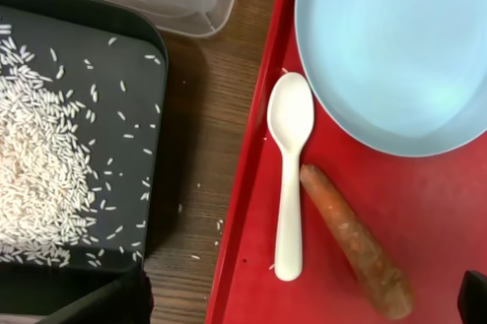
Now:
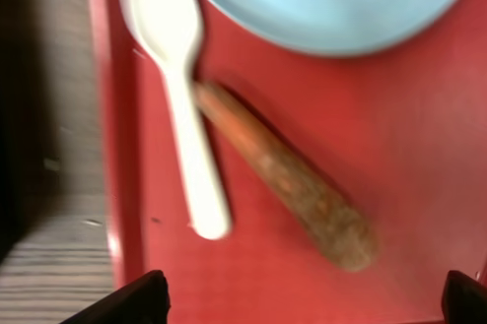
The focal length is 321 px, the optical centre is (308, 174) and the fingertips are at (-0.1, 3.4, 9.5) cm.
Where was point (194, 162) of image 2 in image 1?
[288, 220]
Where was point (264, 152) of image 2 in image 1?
[344, 219]
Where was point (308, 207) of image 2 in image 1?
[368, 264]
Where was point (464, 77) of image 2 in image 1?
out of view
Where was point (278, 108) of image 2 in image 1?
[353, 187]
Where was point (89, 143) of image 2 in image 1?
[211, 196]
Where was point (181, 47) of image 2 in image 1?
[300, 140]
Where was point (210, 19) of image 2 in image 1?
[318, 121]
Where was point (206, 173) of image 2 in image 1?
[295, 230]
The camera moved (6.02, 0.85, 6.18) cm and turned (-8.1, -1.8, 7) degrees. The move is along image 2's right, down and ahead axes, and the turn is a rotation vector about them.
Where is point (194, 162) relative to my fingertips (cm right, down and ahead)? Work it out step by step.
Same point in image 1: (288, 220)
Lens distortion: small
Without the rotation = (288, 220) rotated by (8.1, 1.8, -7) degrees = (301, 176)
Parallax in x = 301 - 194 = 107 px
Pixels from centre = 301 - 308 = -7 px
Depth = (focal length · move right - pixels from centre · move ahead) / parallax = (321 · 6.02 - (-7) · 6.18) / 107 = (1932.42 - (-43.26)) / 107 = 1975.68 / 107 = 18.5 cm
Right of the camera = (x - centre x) · depth / focal length = (194 - 308) · 18.5 / 321 = -6.6 cm
Down from the camera = (y - centre y) · depth / focal length = (162 - 174) · 18.5 / 321 = -0.7 cm
Offset = (right, down, depth) - fingertips = (-6.6, -0.7, 18.5) - (-0.1, 3.4, 9.5) = (-6.5, -4.1, 9.0) cm
If I closed now, would that point be between the fingertips? no
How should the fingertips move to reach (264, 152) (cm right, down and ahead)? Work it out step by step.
Same point in image 1: (344, 219)
Lens distortion: small
Without the rotation = (344, 219) rotated by (8.1, 1.8, -7) degrees = (356, 168)
Parallax in x = 356 - 264 = 92 px
Pixels from centre = 356 - 308 = 48 px
Depth = (focal length · move right - pixels from centre · move ahead) / parallax = (321 · 6.02 - 48 · 6.18) / 92 = (1932.42 - 296.64) / 92 = 1635.78 / 92 = 17.8 cm
Right of the camera = (x - centre x) · depth / focal length = (264 - 308) · 17.8 / 321 = -2.4 cm
Down from the camera = (y - centre y) · depth / focal length = (152 - 174) · 17.8 / 321 = -1.2 cm
Offset = (right, down, depth) - fingertips = (-2.4, -1.2, 17.8) - (-0.1, 3.4, 9.5) = (-2.3, -4.6, 8.3) cm
If I closed now, would that point be between the fingertips? no
